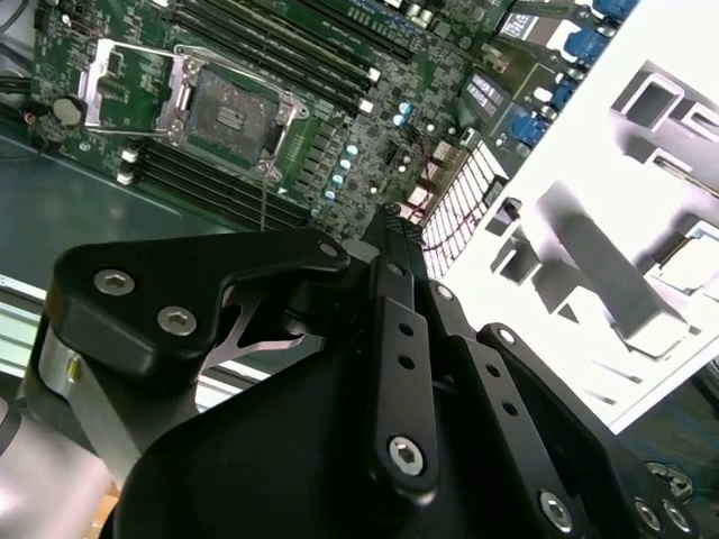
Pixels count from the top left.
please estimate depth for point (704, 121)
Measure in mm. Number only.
319
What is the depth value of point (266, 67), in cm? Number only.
31.4
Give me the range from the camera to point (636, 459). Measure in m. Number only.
0.089
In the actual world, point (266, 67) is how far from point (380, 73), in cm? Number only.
8.0
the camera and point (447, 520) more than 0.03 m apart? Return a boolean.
true
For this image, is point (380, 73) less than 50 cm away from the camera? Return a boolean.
true
